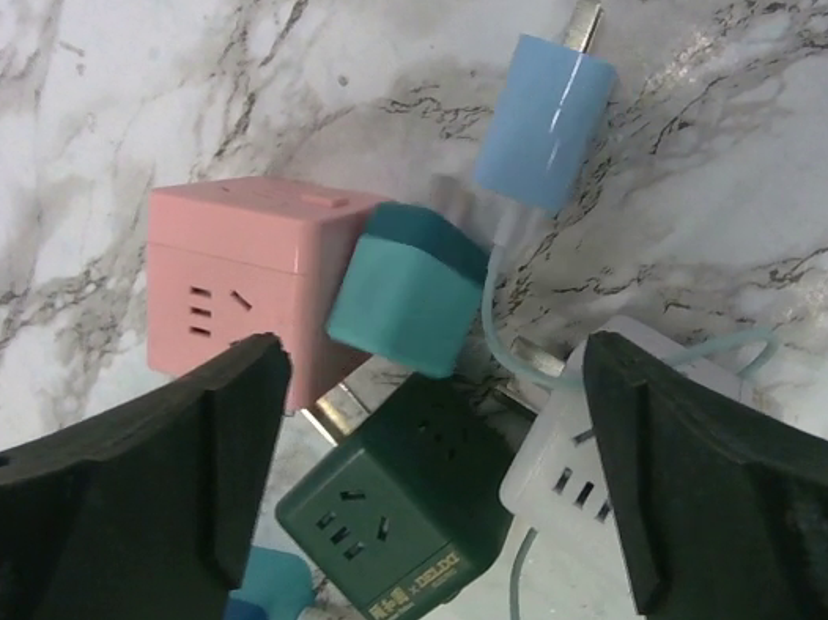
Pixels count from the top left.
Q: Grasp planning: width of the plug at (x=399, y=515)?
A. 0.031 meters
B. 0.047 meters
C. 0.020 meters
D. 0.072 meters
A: D
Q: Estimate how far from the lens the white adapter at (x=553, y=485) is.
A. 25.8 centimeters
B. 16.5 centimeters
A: B
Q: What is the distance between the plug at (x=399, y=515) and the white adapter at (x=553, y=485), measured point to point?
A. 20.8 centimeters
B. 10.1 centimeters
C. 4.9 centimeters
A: C
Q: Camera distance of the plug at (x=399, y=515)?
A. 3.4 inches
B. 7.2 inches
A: B
